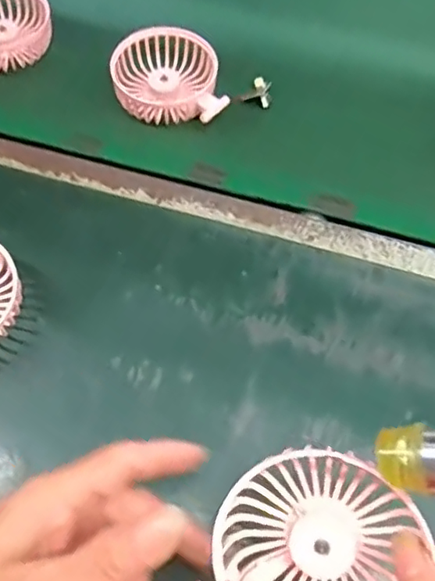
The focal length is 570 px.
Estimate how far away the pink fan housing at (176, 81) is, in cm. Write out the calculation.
Endpoints: (109, 69), (218, 69)
Physical span ≈ 9.4 cm
Span in the image = 218 - 109 = 109 px
Depth = focal length × physical span / span in the image = 570 × 9.4 / 109 = 49.2 cm
